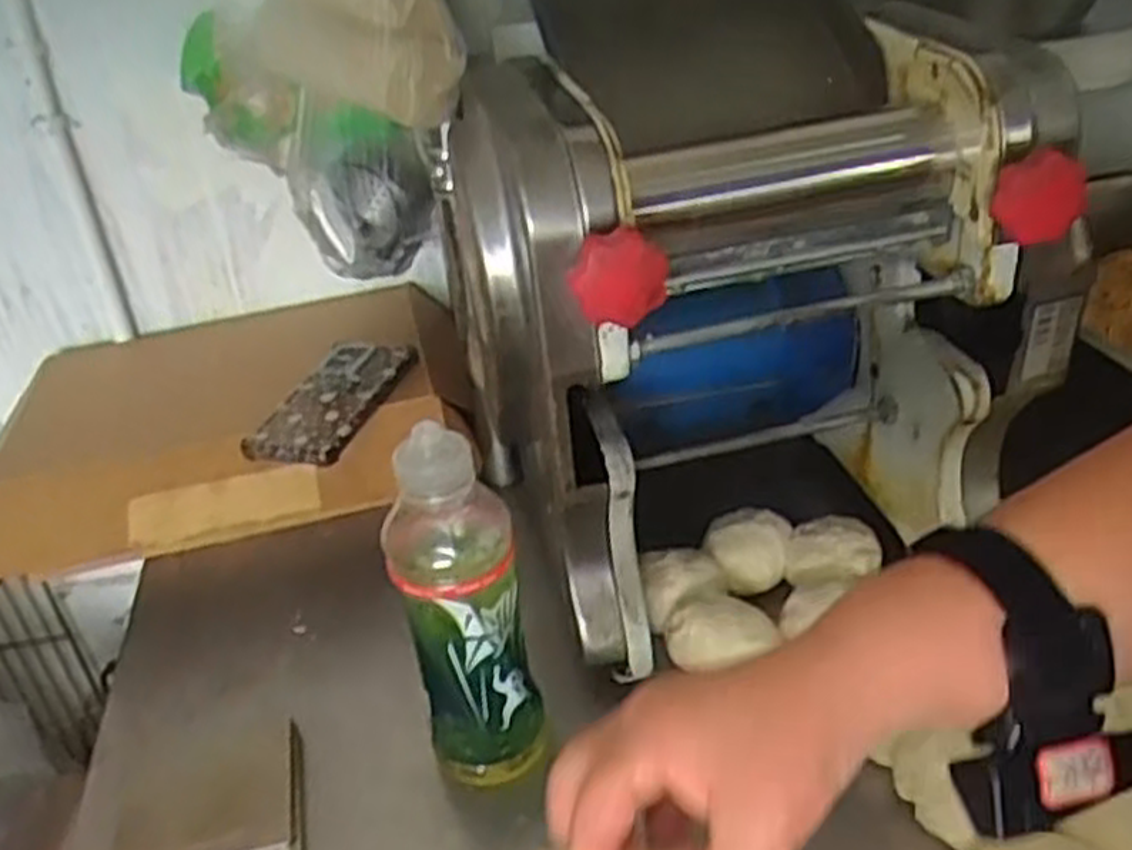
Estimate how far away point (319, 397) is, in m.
0.82
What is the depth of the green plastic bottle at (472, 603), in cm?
58.3
